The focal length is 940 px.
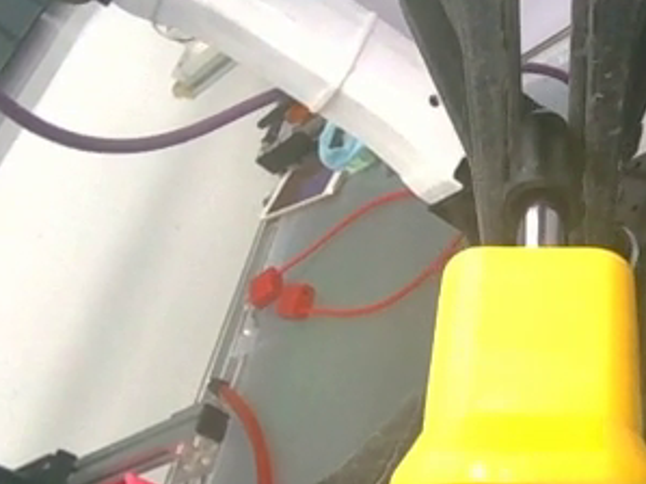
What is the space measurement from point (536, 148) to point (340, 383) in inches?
26.90

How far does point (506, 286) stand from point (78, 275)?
7.922ft

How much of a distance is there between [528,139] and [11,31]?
2742 millimetres

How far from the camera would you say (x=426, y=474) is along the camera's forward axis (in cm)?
9.0

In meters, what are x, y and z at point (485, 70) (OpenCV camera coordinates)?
(0.024, -0.026, 0.139)

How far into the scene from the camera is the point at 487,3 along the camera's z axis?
0.14 m

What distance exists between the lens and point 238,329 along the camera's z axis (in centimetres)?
102.5

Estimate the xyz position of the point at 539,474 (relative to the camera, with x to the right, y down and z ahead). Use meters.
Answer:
(0.020, 0.022, 0.086)

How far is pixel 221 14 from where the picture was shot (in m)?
0.48

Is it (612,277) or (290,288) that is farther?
(290,288)

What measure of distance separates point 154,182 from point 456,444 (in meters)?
2.58

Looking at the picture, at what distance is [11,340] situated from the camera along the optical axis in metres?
2.32

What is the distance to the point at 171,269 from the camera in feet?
8.44

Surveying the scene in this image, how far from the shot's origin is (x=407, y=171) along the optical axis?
0.51 m

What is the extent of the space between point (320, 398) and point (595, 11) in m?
0.69

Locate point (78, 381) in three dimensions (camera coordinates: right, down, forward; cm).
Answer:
(-54.8, 32.9, 236.5)

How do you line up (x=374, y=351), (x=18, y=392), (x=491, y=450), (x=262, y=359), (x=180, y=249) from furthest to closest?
1. (x=180, y=249)
2. (x=18, y=392)
3. (x=262, y=359)
4. (x=374, y=351)
5. (x=491, y=450)

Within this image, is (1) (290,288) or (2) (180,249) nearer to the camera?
(1) (290,288)

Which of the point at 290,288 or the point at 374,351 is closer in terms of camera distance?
the point at 374,351

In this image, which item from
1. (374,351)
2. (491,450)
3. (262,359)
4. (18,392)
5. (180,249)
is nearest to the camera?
(491,450)

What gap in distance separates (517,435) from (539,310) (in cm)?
1.6

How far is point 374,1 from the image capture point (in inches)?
33.56

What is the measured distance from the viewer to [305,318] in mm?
915
